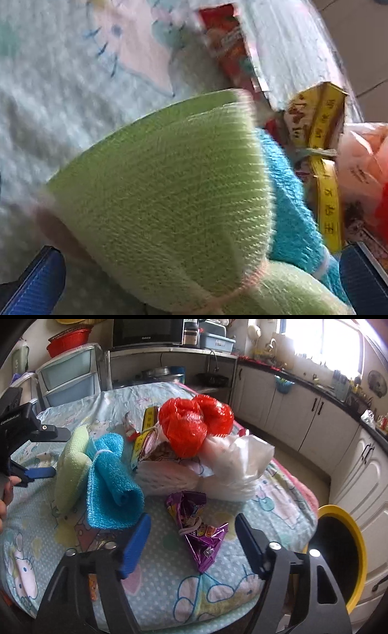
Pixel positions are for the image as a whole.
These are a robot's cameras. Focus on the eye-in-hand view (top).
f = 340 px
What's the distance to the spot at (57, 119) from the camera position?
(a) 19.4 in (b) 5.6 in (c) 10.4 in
(b) 5.6 in
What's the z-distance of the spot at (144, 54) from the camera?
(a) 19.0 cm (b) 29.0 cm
(a) 19.0 cm
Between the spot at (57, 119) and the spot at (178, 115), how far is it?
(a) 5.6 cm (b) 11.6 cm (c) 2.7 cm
(a) 5.6 cm
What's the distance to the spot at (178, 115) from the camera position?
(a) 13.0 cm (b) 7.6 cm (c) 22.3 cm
(a) 13.0 cm
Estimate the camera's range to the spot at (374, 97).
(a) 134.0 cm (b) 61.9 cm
(a) 134.0 cm
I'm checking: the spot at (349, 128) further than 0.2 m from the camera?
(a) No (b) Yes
(b) Yes
